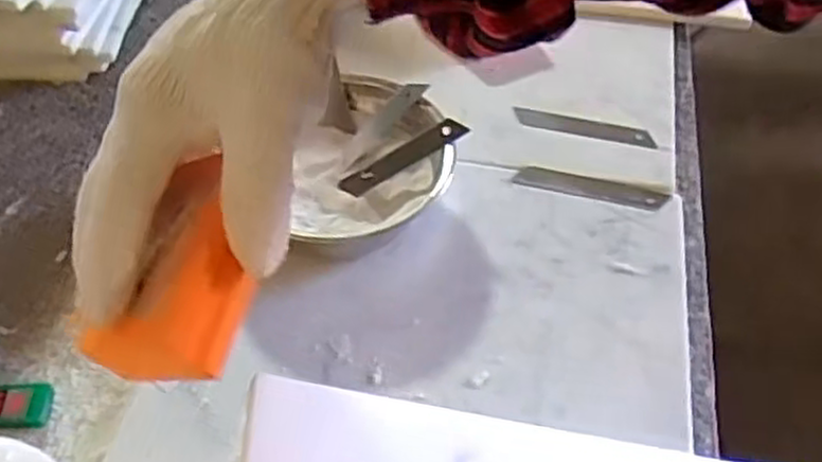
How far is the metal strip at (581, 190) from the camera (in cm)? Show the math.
Opposite edges: (514, 173), (667, 202)
Physical size: about 10.7 cm
Size in pixels = sqrt((667 - 514)^2 + (202 - 173)^2) = 156 px
Focal length: about 790 px
Depth = focal length * physical size / size in pixels = 790 * 10.7 / 156 = 54.2 cm
